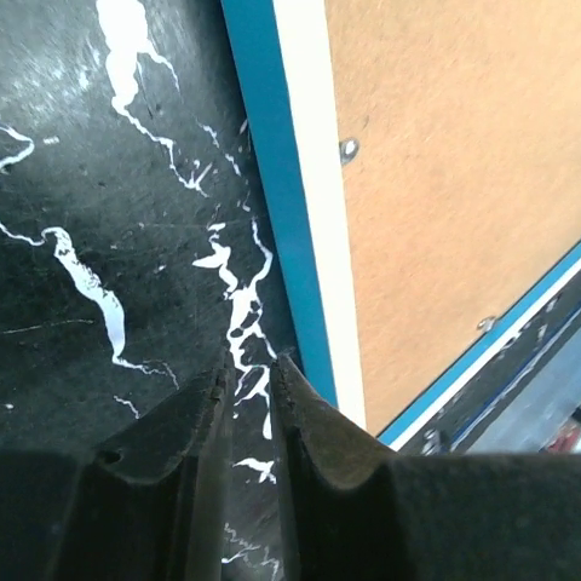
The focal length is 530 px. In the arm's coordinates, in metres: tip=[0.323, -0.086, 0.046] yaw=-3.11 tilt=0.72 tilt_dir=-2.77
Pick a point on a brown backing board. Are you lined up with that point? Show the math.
Brown backing board: pixel (518, 103)
Going straight down, the gripper lands at: (191, 307)
Offset right in the picture ≈ 0.159 m
Offset up in the picture ≈ 0.037 m
Picture right, in the arm's axes = (cos(yaw), sin(yaw)) = (cos(-3.11), sin(-3.11)) = (-1.000, -0.032)
Picture up, in the arm's axes = (-sin(yaw), cos(yaw)) = (0.032, -1.000)
Move = offset right × picture right + offset up × picture up = 0.159 × (-1.000, -0.032) + 0.037 × (0.032, -1.000) = (-0.158, -0.042) m
Target = tip + move = (0.323, -0.086) + (-0.158, -0.042) = (0.165, -0.128) m
Length of the move = √((-0.158)² + (-0.042)²) = 0.163 m
Lined up (within 0.02 m)? 0.163 ≥ 0.02, so no
